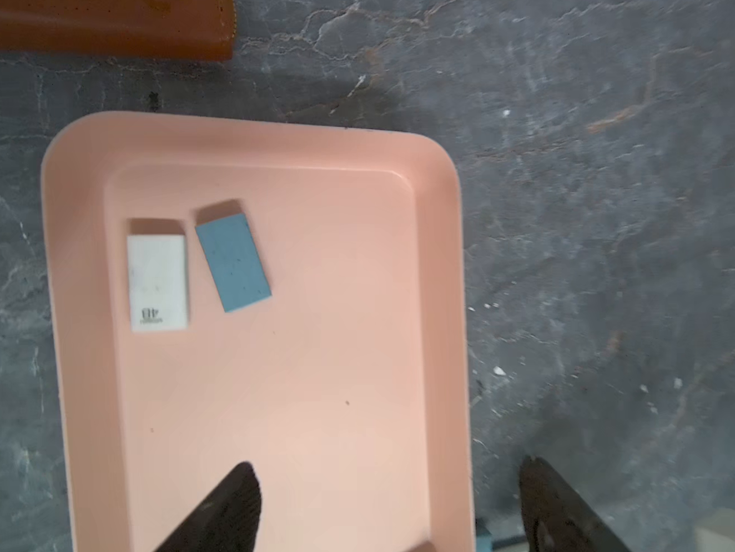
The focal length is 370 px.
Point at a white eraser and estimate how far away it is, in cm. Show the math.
Position in the image: (154, 252)
Opposite edges: (156, 235), (160, 330)
Size in pixels = √((160 − 156)² + (330 − 235)²) = 95 px
Real size ≈ 4.3 cm
Distance from the camera = focal length × real size / size in pixels = 370 × 4.3 / 95 = 16.7 cm
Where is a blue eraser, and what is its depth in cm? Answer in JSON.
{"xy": [227, 244], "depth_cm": 19.0}
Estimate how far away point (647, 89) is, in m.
0.33
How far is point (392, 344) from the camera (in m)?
0.23
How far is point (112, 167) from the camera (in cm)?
17.6
